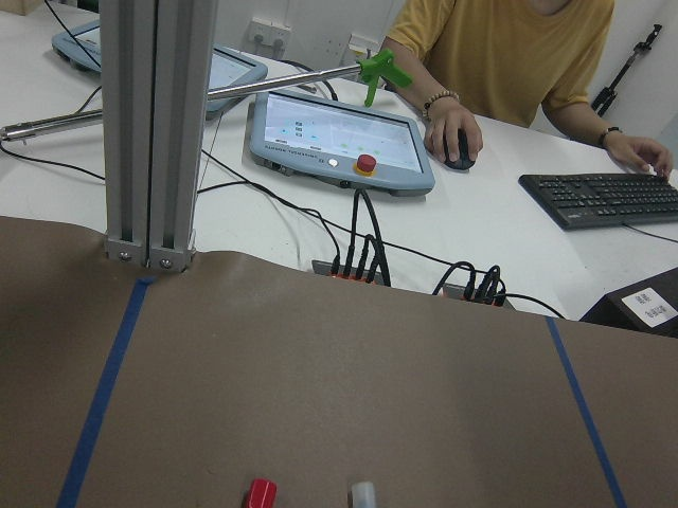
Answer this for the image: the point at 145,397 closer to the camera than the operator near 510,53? Yep
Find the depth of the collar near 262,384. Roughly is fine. I don't see any collar in this image.
